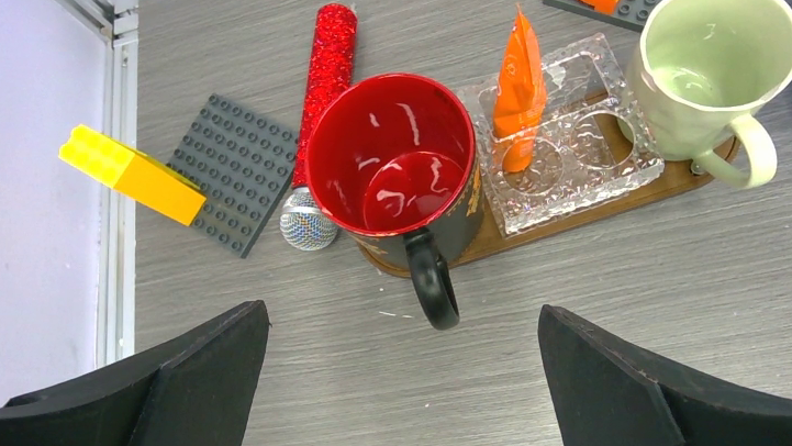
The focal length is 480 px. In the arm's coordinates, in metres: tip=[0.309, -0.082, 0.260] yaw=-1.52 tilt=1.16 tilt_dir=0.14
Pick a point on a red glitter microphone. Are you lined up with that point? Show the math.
Red glitter microphone: pixel (308, 229)
Where the gripper would land if lowered straight down: (464, 360)
Error right in the image ≈ -0.121 m
Error up in the image ≈ 0.104 m
Image right, in the arm's axes = (cos(yaw), sin(yaw)) = (cos(-1.52), sin(-1.52)) = (0.051, -0.999)
Image up, in the arm's axes = (-sin(yaw), cos(yaw)) = (0.999, 0.051)
Move = error right * image right + error up * image up = -0.121 * (0.051, -0.999) + 0.104 * (0.999, 0.051) = (0.098, 0.126) m
Goal = tip + move = (0.309, -0.082) + (0.098, 0.126) = (0.407, 0.044) m
Length of the move = sqrt(0.098^2 + 0.126^2) = 0.160 m
Lined up (within 0.02 m)? 0.160 >= 0.02, so no
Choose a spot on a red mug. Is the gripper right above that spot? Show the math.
Red mug: pixel (391, 168)
Where the gripper would land if lowered straight down: (464, 360)
Error right in the image ≈ -0.050 m
Error up in the image ≈ 0.149 m
Image right, in the arm's axes = (cos(yaw), sin(yaw)) = (cos(-1.52), sin(-1.52)) = (0.051, -0.999)
Image up, in the arm's axes = (-sin(yaw), cos(yaw)) = (0.999, 0.051)
Move = error right * image right + error up * image up = -0.050 * (0.051, -0.999) + 0.149 * (0.999, 0.051) = (0.146, 0.058) m
Goal = tip + move = (0.309, -0.082) + (0.146, 0.058) = (0.455, -0.024) m
Length of the move = sqrt(0.146^2 + 0.058^2) = 0.157 m
Lined up (within 0.02 m)? 0.157 >= 0.02, so no
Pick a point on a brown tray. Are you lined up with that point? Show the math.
Brown tray: pixel (679, 181)
Where the gripper would land if lowered straight down: (464, 360)
Error right in the image ≈ 0.168 m
Error up in the image ≈ 0.125 m
Image right, in the arm's axes = (cos(yaw), sin(yaw)) = (cos(-1.52), sin(-1.52)) = (0.051, -0.999)
Image up, in the arm's axes = (-sin(yaw), cos(yaw)) = (0.999, 0.051)
Move = error right * image right + error up * image up = 0.168 * (0.051, -0.999) + 0.125 * (0.999, 0.051) = (0.133, -0.161) m
Goal = tip + move = (0.309, -0.082) + (0.133, -0.161) = (0.442, -0.243) m
Length of the move = sqrt(0.133^2 + (-0.161)^2) = 0.209 m
Lined up (within 0.02 m)? 0.209 >= 0.02, so no
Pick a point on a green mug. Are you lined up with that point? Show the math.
Green mug: pixel (715, 62)
Where the gripper would land if lowered straight down: (464, 360)
Error right in the image ≈ 0.192 m
Error up in the image ≈ 0.200 m
Image right, in the arm's axes = (cos(yaw), sin(yaw)) = (cos(-1.52), sin(-1.52)) = (0.051, -0.999)
Image up, in the arm's axes = (-sin(yaw), cos(yaw)) = (0.999, 0.051)
Move = error right * image right + error up * image up = 0.192 * (0.051, -0.999) + 0.200 * (0.999, 0.051) = (0.210, -0.182) m
Goal = tip + move = (0.309, -0.082) + (0.210, -0.182) = (0.519, -0.264) m
Length of the move = sqrt(0.210^2 + (-0.182)^2) = 0.278 m
Lined up (within 0.02 m)? 0.278 >= 0.02, so no
